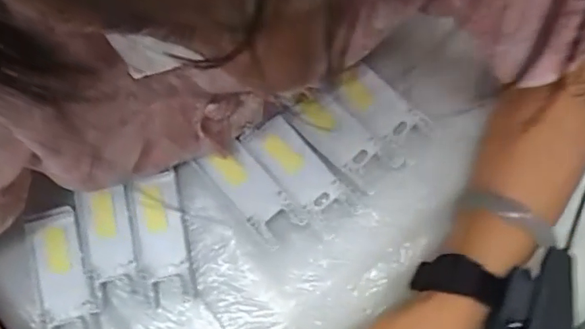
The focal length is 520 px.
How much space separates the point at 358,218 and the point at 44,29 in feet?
0.843

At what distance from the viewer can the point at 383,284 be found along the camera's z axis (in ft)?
1.314

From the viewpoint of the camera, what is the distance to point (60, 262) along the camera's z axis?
1.291 ft

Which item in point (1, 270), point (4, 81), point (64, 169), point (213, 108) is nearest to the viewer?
point (4, 81)

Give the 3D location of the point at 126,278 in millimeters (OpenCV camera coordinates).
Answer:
(-126, 87, 392)

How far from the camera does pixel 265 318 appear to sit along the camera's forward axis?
0.387 m

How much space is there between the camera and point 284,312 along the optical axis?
1.280ft

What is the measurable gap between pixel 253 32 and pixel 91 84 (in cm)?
10.7

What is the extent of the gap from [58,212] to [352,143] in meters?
0.234

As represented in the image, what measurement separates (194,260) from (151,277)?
0.034 meters

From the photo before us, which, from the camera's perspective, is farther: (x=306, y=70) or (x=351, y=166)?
(x=351, y=166)

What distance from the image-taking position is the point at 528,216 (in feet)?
1.108

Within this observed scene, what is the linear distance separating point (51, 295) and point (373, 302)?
244 mm

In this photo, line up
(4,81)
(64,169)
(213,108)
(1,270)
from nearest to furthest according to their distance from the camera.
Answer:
1. (4,81)
2. (64,169)
3. (213,108)
4. (1,270)

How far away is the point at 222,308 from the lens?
1.265 ft

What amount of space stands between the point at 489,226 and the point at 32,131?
10.66 inches

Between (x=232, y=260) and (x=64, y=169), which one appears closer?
(x=64, y=169)

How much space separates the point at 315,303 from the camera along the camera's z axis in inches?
15.53

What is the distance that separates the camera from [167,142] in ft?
1.199

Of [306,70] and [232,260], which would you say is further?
[232,260]

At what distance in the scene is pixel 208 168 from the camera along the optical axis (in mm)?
403

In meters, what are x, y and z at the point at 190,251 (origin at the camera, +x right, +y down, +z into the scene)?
(-0.078, 0.066, 0.394)

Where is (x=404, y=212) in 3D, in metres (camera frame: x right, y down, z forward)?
(0.090, 0.039, 0.412)
